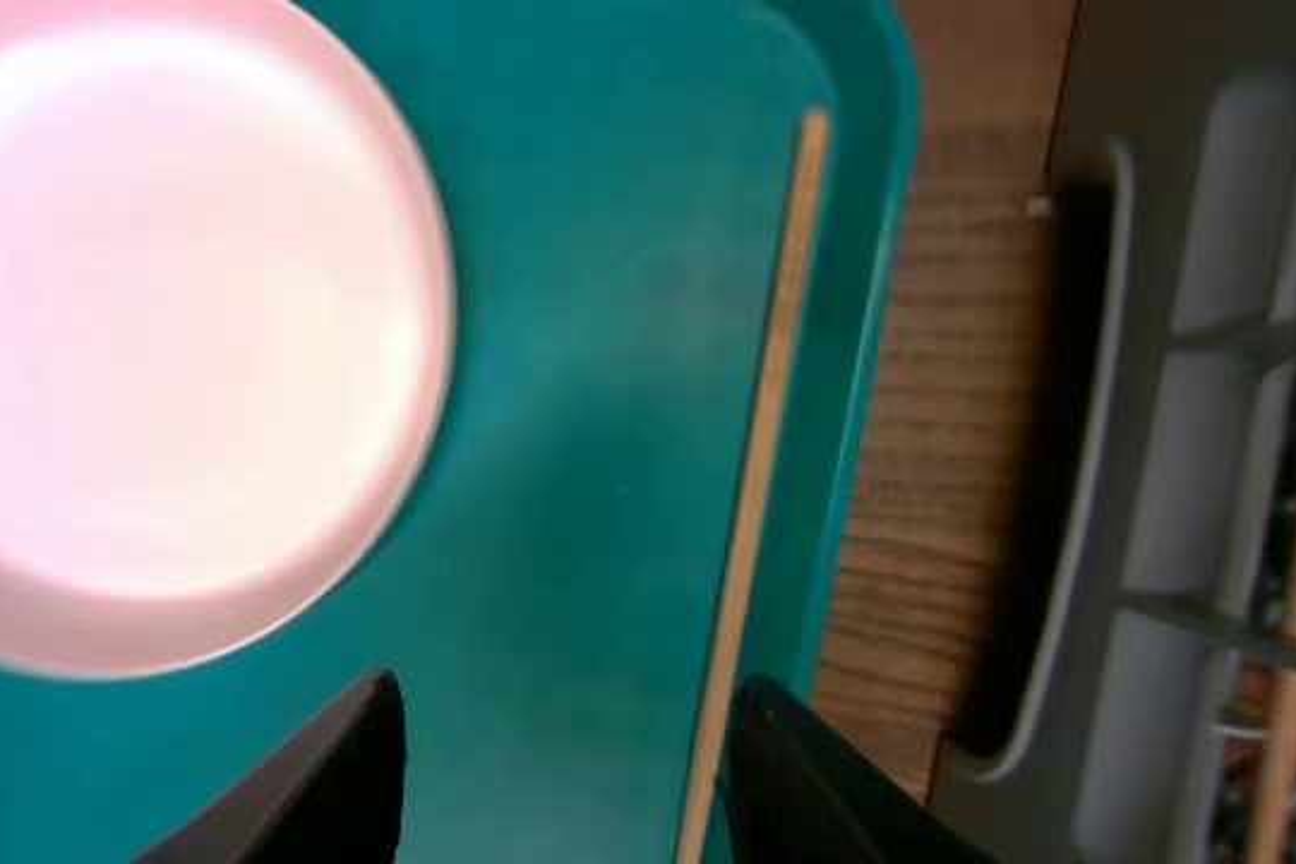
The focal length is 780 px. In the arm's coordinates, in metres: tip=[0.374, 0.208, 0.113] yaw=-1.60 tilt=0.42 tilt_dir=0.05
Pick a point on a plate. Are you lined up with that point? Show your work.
Plate: at (130, 272)
Going straight down, the gripper lands at: (582, 551)
Offset right in the picture ≈ -0.124 m
Offset up in the picture ≈ 0.076 m
Picture right, in the arm's axes = (cos(yaw), sin(yaw)) = (cos(-1.60), sin(-1.60)) = (-0.029, -1.000)
Picture up, in the arm's axes = (-sin(yaw), cos(yaw)) = (1.000, -0.029)
Move = offset right * picture right + offset up * picture up = -0.124 * (-0.029, -1.000) + 0.076 * (1.000, -0.029) = (0.080, 0.122) m
New position = tip + move = (0.374, 0.208) + (0.080, 0.122) = (0.454, 0.330) m
Distance to move = sqrt(0.080^2 + 0.122^2) = 0.146 m
Lined up (within 0.02 m)? 0.146 >= 0.02, so no
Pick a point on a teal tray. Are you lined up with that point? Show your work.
Teal tray: at (601, 109)
Going straight down, the gripper lands at: (582, 551)
Offset right in the picture ≈ 0.005 m
Offset up in the picture ≈ 0.120 m
Picture right, in the arm's axes = (cos(yaw), sin(yaw)) = (cos(-1.60), sin(-1.60)) = (-0.029, -1.000)
Picture up, in the arm's axes = (-sin(yaw), cos(yaw)) = (1.000, -0.029)
Move = offset right * picture right + offset up * picture up = 0.005 * (-0.029, -1.000) + 0.120 * (1.000, -0.029) = (0.120, -0.008) m
New position = tip + move = (0.374, 0.208) + (0.120, -0.008) = (0.494, 0.200) m
Distance to move = sqrt(0.120^2 + (-0.008)^2) = 0.120 m
Lined up (within 0.02 m)? 0.120 >= 0.02, so no
